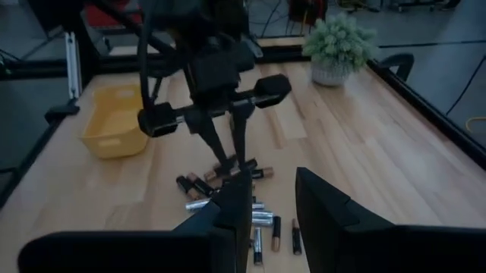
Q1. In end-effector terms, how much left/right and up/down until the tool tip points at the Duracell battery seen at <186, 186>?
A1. 9.5 centimetres to the left, then 13.4 centimetres down

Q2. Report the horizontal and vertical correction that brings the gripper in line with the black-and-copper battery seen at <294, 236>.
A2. 4.9 centimetres to the right, then 16.3 centimetres down

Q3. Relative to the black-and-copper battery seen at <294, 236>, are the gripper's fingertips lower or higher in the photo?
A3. higher

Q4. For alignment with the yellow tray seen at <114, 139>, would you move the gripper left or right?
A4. left

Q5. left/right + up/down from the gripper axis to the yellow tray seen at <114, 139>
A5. 21.1 centimetres to the left, then 7.9 centimetres down

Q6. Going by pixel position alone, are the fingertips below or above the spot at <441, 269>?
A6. above

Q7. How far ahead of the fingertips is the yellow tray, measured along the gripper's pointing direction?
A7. 25.5 centimetres

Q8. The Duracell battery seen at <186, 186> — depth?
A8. 35.5 centimetres

